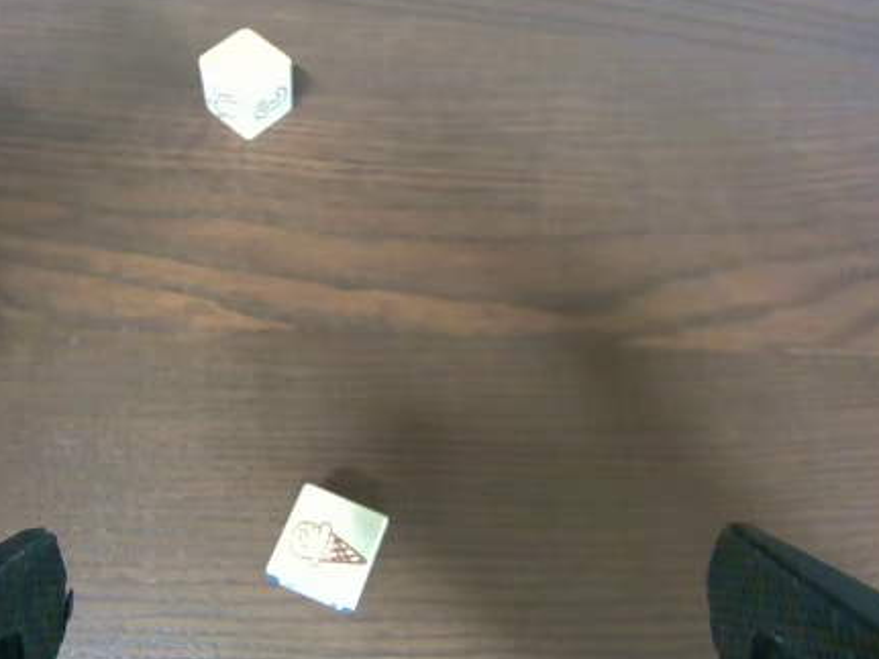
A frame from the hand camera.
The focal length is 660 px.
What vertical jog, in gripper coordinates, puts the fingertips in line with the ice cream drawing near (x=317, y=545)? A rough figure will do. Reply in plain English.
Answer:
For the arm to point straight at the ice cream drawing near (x=317, y=545), its up/down shift in gripper coordinates is 0.07 m down.
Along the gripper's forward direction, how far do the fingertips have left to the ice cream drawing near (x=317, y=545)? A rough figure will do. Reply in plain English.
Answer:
Ignoring sideways offset, the ice cream drawing near (x=317, y=545) is ahead of the fingertips along the approach axis by 0.09 m.
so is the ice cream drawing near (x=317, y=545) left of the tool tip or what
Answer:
Yes
